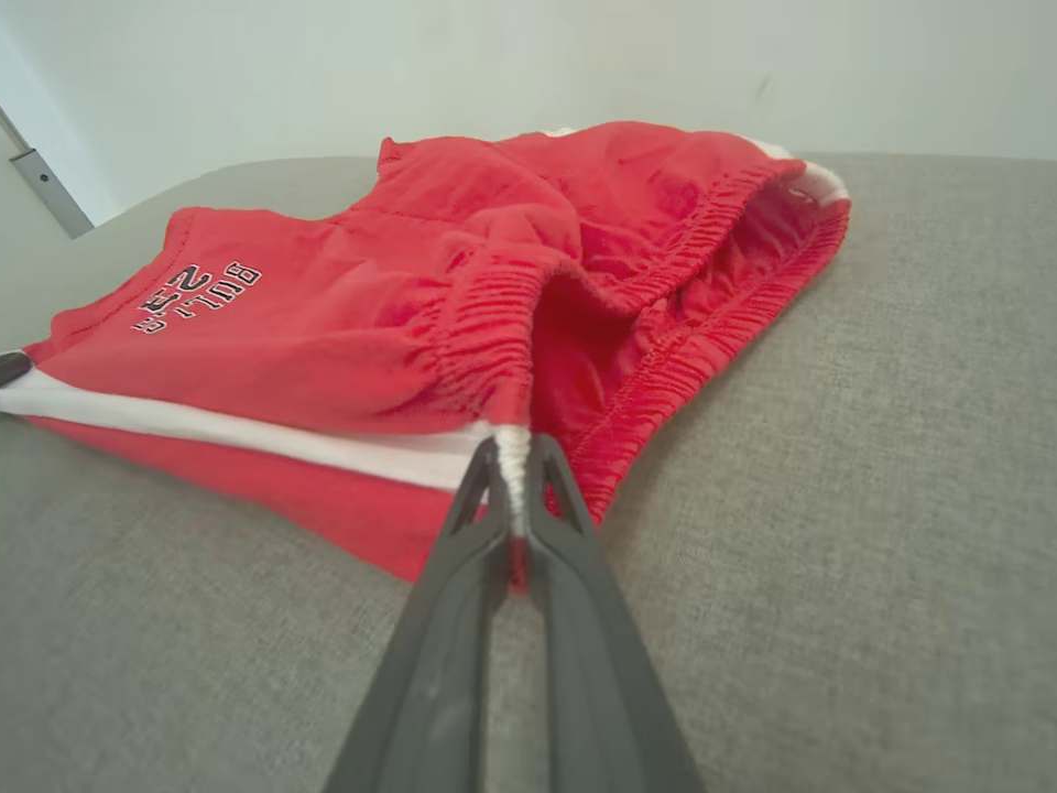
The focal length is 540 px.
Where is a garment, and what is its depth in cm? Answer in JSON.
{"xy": [552, 273], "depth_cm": 14.3}
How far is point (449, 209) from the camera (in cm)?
23.3
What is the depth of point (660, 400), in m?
0.157
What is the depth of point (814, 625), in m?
0.114
